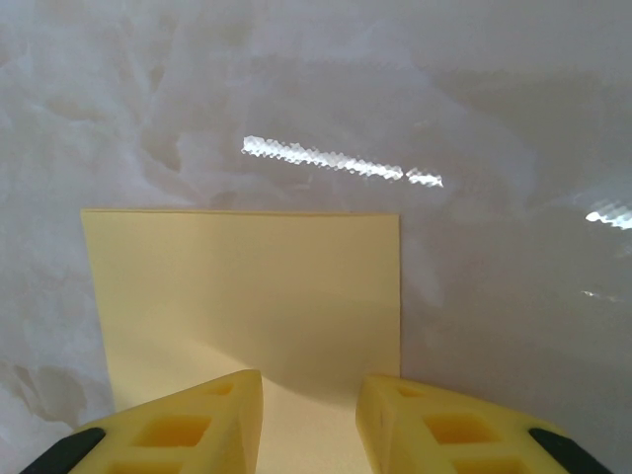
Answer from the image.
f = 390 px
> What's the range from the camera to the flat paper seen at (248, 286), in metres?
0.098 m.
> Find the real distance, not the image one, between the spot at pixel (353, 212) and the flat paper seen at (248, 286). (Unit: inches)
That's roughly 1.3 in.
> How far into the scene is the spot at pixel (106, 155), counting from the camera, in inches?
Looks like 4.2 in.
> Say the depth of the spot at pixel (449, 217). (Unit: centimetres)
Approximately 7.6 cm.
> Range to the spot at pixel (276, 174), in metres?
Somewhere near 0.089 m.
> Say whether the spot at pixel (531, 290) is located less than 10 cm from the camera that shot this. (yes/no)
Yes.
